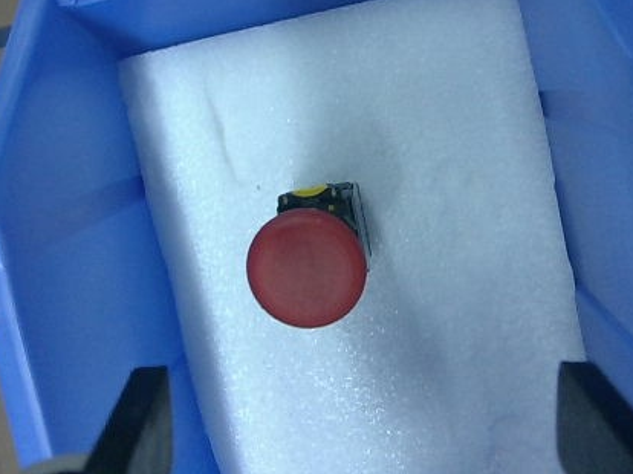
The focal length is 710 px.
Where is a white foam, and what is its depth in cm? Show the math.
Position in the image: (402, 97)
Opposite edges: (180, 314), (560, 228)
Size in pixels = √((560 - 180)² + (314 - 228)²) = 390 px
True size ≈ 16.4 cm
Distance from the camera = focal length × true size / size in pixels = 710 × 16.4 / 390 = 29.9 cm
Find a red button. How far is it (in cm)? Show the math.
Position in the image: (308, 265)
Opposite edges: (264, 226), (349, 311)
Size in pixels = √((349 - 264)² + (311 - 226)²) = 120 px
True size ≈ 3.8 cm
Distance from the camera = focal length × true size / size in pixels = 710 × 3.8 / 120 = 22.5 cm
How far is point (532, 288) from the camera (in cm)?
28.9
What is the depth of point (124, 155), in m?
0.299
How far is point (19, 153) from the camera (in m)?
0.226
